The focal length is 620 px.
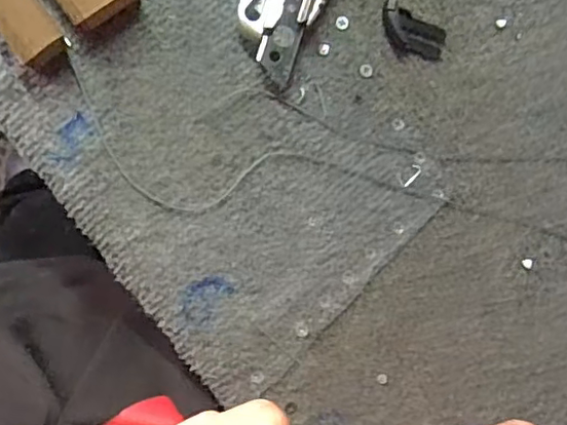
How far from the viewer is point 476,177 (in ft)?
1.098

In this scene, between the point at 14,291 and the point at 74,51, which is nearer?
the point at 74,51

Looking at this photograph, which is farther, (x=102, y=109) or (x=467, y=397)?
(x=467, y=397)

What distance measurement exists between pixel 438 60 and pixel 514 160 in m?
0.068

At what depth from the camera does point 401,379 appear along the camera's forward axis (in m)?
0.328

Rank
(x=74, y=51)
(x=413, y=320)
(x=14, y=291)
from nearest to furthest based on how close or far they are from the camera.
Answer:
(x=74, y=51) < (x=413, y=320) < (x=14, y=291)

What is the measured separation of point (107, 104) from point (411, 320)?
0.192 metres

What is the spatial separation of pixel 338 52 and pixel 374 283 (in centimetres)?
12.1

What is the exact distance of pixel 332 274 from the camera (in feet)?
1.057

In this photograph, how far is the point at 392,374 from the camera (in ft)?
1.075

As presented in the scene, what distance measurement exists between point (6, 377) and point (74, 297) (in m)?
0.087

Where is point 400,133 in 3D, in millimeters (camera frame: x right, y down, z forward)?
(61, -41, 327)

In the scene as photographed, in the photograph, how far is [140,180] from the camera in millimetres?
306

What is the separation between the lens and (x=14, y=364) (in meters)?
0.331

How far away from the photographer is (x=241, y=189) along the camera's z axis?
316 mm

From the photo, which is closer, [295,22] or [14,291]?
[295,22]

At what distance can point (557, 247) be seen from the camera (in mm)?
343

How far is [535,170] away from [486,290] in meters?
0.070

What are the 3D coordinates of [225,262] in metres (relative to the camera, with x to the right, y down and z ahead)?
(-0.030, 0.025, 0.314)

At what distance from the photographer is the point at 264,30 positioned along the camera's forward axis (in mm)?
301

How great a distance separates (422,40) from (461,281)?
130mm

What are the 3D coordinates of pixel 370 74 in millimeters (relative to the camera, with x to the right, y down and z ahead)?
(45, -71, 322)

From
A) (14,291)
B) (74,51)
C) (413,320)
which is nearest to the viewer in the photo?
(74,51)
